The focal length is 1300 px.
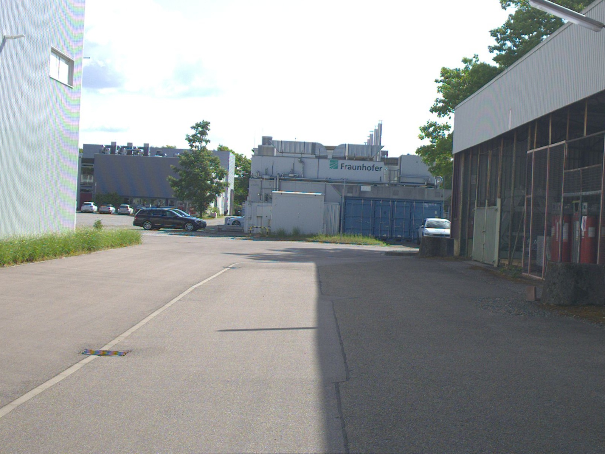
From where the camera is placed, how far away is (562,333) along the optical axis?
17325mm

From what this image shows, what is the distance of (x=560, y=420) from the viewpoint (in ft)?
32.3

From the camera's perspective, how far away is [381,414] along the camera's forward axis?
980 centimetres

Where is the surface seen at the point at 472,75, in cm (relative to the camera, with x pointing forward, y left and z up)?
(5926, -775, 688)

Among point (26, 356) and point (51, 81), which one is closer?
point (26, 356)

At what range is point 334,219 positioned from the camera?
262ft

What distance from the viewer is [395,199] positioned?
77.6 meters

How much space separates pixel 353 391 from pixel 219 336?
540 centimetres

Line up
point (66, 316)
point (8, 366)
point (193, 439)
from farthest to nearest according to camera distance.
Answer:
point (66, 316), point (8, 366), point (193, 439)

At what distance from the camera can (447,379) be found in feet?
39.8

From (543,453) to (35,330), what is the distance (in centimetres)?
897

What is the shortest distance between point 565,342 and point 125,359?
5.63 meters

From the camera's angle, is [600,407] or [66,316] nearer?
[600,407]

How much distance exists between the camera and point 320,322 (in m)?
18.2

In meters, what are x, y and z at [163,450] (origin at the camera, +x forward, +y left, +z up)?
(8.45, 0.91, -1.44)

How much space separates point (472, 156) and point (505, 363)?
1410 inches

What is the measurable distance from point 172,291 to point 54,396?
13.3 m

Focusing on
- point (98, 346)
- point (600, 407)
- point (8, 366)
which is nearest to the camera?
point (600, 407)

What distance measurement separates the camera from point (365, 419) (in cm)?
958

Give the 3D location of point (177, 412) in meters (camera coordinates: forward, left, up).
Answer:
(9.99, 0.96, -1.42)

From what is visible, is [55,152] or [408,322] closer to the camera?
[408,322]

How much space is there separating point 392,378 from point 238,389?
1.58 meters

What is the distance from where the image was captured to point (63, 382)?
11.8m
